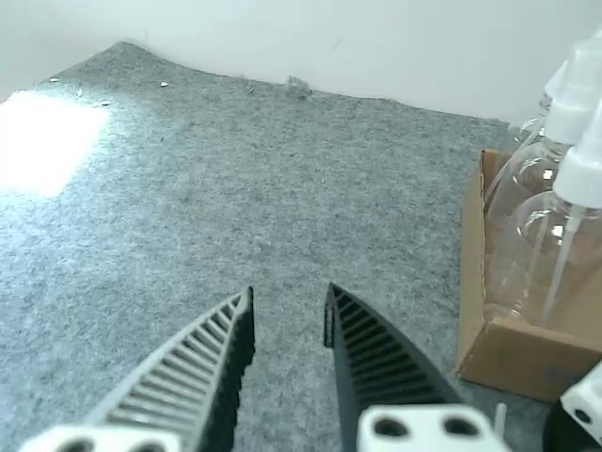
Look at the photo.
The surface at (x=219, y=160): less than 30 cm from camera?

No.

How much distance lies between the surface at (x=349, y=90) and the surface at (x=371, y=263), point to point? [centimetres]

30.2 cm.

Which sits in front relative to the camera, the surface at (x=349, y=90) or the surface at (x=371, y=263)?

The surface at (x=371, y=263).

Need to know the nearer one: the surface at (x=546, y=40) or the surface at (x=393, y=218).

The surface at (x=393, y=218).

